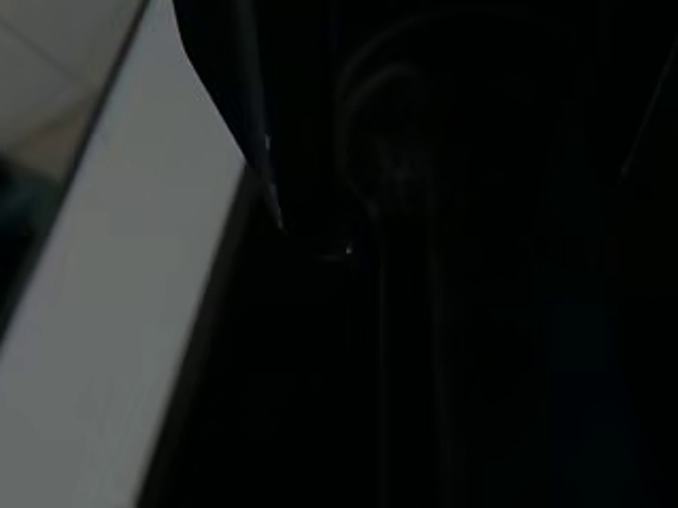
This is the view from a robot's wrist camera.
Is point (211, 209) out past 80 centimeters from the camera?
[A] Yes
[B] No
B
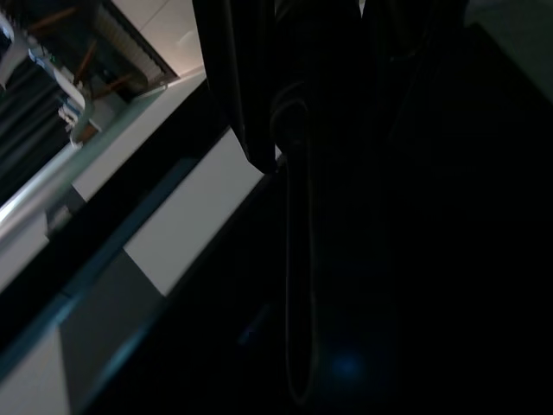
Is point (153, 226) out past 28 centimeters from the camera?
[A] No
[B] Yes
B
